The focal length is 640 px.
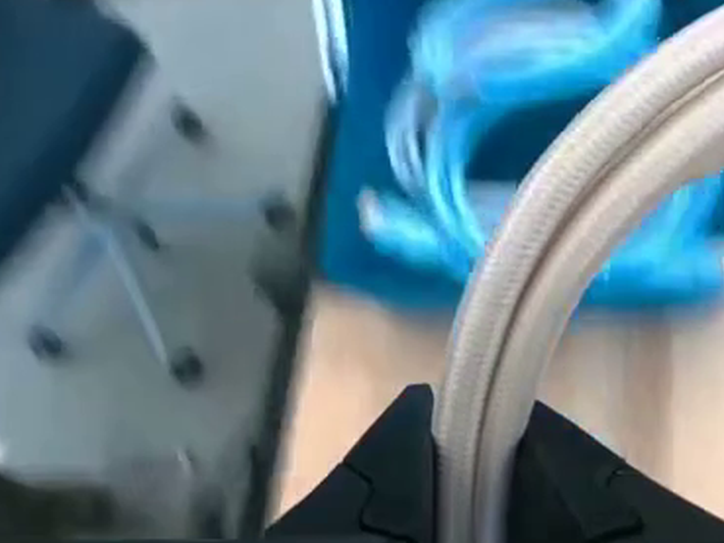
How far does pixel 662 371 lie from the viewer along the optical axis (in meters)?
0.280

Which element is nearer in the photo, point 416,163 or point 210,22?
point 416,163

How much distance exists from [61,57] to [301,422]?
34.62 inches

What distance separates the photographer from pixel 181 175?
5.091 ft

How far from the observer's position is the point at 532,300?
81 mm

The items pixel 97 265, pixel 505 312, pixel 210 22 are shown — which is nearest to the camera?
pixel 505 312

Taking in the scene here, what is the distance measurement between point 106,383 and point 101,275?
26.7cm

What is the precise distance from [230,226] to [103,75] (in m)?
0.525

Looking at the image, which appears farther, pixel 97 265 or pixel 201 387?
pixel 97 265

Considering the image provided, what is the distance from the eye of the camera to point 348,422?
32.1cm

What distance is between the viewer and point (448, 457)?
0.084 meters

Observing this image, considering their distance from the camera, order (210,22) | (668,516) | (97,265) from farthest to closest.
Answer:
1. (210,22)
2. (97,265)
3. (668,516)

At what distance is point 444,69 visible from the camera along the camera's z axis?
323 mm

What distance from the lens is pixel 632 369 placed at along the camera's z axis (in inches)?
11.22

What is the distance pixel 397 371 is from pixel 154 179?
1.384 m

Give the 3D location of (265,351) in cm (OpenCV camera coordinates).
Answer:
(-19.5, 16.6, 130.6)

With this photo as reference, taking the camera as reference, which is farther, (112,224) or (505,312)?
(112,224)

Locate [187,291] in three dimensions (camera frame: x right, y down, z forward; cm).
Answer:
(-38.5, 4.5, 142.4)

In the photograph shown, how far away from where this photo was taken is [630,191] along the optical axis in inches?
3.08

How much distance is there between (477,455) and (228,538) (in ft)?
4.035

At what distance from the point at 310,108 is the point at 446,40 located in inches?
47.71

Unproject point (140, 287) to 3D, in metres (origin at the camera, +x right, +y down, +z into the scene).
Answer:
(-0.459, 0.034, 1.339)

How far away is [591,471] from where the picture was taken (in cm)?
6.9
